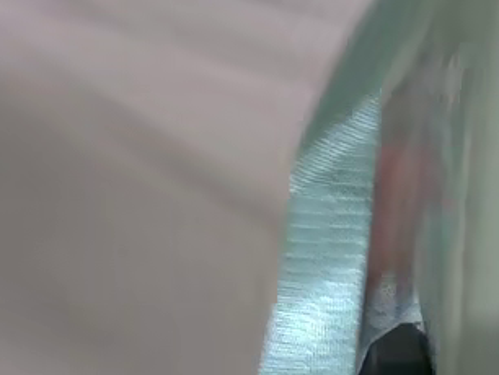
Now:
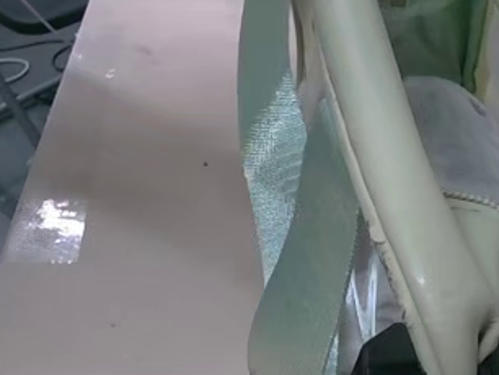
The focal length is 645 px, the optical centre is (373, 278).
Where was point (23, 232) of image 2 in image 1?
out of view
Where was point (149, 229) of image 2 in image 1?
out of view
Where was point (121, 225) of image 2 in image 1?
out of view
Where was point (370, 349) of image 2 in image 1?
on the gripper
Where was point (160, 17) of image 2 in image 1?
out of view
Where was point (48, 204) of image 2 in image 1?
out of view
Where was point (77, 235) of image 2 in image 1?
out of view
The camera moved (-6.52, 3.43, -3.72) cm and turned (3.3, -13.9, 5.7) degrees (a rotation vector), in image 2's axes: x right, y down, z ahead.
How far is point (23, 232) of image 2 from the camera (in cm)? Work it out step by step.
Match in image 1: out of view, so can't triangulate
Depth by eye ≈ 25.7 cm
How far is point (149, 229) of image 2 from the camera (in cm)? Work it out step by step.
Match in image 1: out of view, so can't triangulate
Depth by eye ≈ 26.3 cm
